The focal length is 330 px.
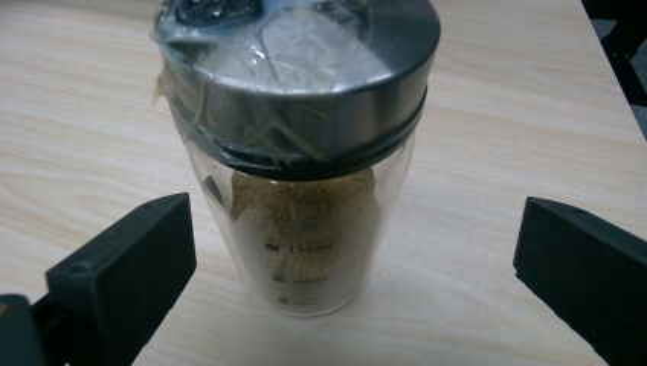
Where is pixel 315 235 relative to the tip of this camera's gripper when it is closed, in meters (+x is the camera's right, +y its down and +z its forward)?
(-0.010, 0.004, -0.047)

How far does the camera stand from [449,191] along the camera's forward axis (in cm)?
14.6

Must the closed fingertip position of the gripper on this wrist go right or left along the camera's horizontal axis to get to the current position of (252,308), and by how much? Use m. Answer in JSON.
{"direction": "left", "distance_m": 0.034}

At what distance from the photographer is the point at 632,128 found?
0.167 m

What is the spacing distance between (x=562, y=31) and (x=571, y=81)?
0.059 metres

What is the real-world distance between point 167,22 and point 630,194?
186 millimetres

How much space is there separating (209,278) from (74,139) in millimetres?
109

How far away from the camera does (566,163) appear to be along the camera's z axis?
6.08 inches

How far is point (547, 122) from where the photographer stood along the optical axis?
0.171 m

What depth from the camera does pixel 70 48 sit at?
215 millimetres

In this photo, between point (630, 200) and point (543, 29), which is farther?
point (543, 29)

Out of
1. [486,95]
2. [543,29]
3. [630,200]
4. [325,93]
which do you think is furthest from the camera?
[543,29]

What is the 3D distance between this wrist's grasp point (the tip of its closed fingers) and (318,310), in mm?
36

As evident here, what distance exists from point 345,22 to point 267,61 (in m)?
0.015

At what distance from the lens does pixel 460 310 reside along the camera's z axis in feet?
0.379

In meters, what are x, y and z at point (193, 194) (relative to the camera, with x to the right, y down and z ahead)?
(-0.057, 0.005, 0.146)

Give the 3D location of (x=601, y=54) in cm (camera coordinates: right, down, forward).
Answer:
(17.6, -8.1, 20.8)

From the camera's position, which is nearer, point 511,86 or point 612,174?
point 612,174

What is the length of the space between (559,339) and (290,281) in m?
0.095

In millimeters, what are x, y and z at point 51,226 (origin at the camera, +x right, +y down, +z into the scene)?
(-111, 18, 135)

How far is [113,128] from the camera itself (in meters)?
0.170

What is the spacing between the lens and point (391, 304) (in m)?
0.116

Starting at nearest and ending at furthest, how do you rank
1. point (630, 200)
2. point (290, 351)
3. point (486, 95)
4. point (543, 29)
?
point (290, 351)
point (630, 200)
point (486, 95)
point (543, 29)

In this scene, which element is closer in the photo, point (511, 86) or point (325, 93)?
point (325, 93)

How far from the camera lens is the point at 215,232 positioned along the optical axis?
13.5 centimetres

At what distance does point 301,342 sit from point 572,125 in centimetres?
17.0

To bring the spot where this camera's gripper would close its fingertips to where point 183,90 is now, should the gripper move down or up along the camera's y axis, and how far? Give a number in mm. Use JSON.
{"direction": "up", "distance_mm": 19}
